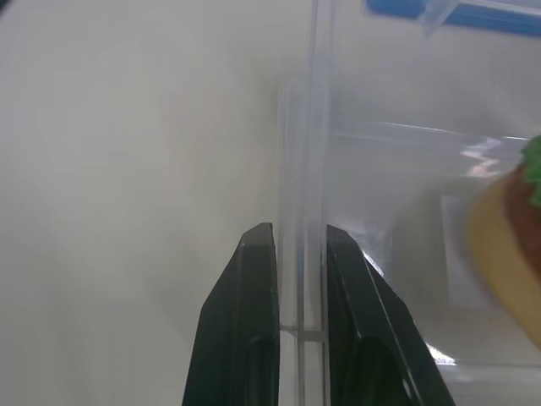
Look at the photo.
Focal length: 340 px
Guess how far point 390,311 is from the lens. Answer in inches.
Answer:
The depth is 2.5in.
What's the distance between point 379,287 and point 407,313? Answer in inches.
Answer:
roughly 0.3in
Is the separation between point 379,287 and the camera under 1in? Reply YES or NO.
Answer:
NO
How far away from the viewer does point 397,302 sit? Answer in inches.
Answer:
The depth is 2.6in.
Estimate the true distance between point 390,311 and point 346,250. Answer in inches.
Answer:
0.7in or so.
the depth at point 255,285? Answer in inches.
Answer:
That's 2.6in.
